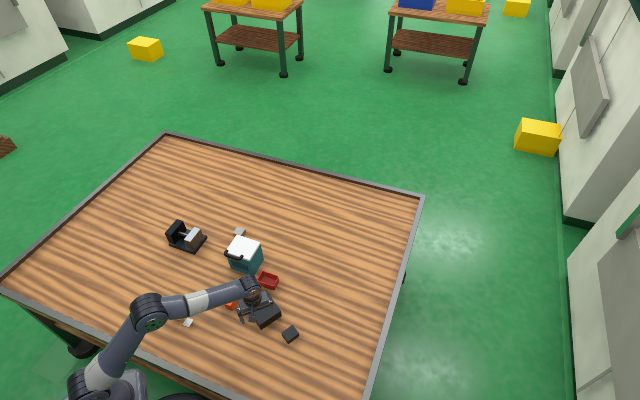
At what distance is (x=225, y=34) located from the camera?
4973mm

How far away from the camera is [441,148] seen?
3.778 metres

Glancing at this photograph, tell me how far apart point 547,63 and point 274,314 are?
5.245 metres

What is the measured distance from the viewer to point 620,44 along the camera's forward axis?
108.44 inches

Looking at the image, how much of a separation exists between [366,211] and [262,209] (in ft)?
1.939

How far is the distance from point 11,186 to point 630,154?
505.0 cm

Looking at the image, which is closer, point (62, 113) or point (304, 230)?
point (304, 230)

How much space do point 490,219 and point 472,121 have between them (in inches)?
56.92

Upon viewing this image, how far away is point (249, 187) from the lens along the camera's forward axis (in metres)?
2.247

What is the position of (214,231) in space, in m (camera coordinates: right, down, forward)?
(-0.572, 0.171, 2.013)

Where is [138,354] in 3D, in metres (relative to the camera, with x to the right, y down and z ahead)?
(-0.749, 0.638, 1.534)

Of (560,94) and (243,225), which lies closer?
(243,225)

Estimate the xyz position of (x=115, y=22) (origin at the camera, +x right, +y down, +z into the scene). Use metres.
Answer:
(-3.185, -2.765, 5.786)

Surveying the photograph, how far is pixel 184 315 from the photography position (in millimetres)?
1182

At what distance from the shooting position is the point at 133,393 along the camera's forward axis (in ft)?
4.476

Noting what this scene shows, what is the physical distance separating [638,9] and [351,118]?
2478 millimetres

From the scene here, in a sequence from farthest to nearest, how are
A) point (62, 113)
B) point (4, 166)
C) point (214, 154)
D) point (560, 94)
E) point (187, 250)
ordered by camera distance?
point (62, 113) > point (560, 94) > point (4, 166) > point (214, 154) > point (187, 250)

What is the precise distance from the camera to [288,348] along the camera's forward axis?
1.566 m

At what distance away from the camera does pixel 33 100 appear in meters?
4.550

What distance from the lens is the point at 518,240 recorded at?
295.7 centimetres

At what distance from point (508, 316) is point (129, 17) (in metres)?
6.709

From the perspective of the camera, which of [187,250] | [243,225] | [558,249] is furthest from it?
[558,249]

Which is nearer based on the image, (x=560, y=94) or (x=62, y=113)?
(x=560, y=94)
